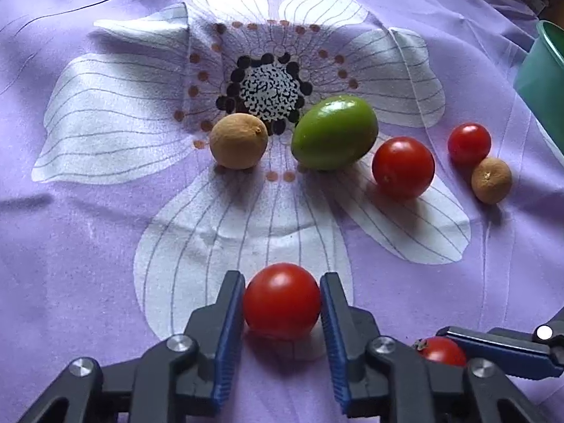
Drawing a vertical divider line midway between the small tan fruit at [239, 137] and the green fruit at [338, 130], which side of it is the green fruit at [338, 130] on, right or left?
Right.
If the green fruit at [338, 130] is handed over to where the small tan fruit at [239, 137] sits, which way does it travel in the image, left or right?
Left.
